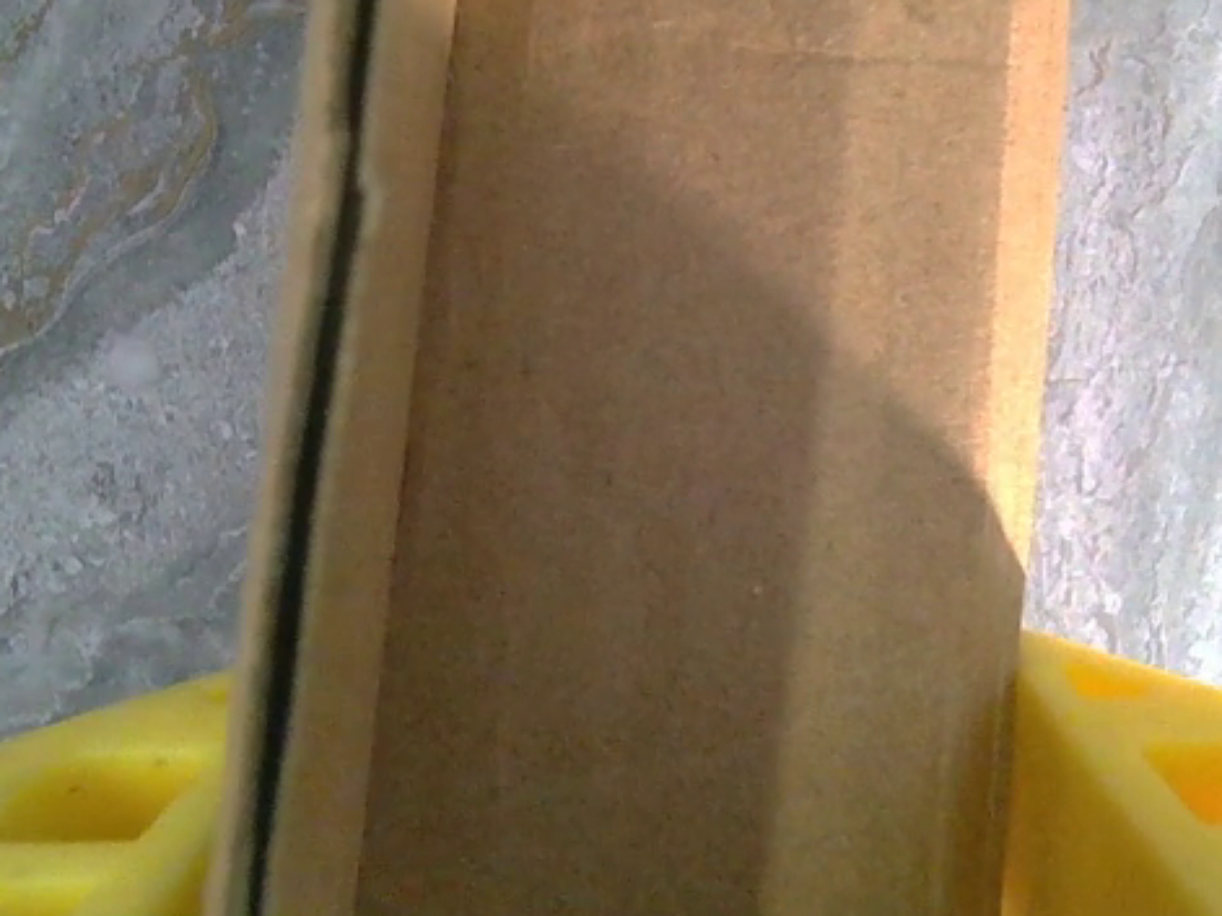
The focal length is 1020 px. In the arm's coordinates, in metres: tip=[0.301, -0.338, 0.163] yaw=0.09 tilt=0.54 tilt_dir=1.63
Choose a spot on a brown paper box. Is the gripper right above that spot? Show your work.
Brown paper box: at (660, 390)
Going straight down, the gripper lands at: (667, 696)
Offset right in the picture ≈ -0.002 m
Offset up in the picture ≈ 0.027 m
Picture right, in the arm's axes = (cos(yaw), sin(yaw)) = (cos(0.09), sin(0.09)) = (0.996, 0.090)
Picture up, in the arm's axes = (-sin(yaw), cos(yaw)) = (-0.090, 0.996)
Move = offset right * picture right + offset up * picture up = -0.002 * (0.996, 0.090) + 0.027 * (-0.090, 0.996) = (-0.004, 0.027) m
Target = tip + move = (0.301, -0.338) + (-0.004, 0.027) = (0.297, -0.311) m
Distance to move = sqrt((-0.004)^2 + 0.027^2) = 0.027 m
Lined up (within 0.02 m)? 0.027 >= 0.02, so no
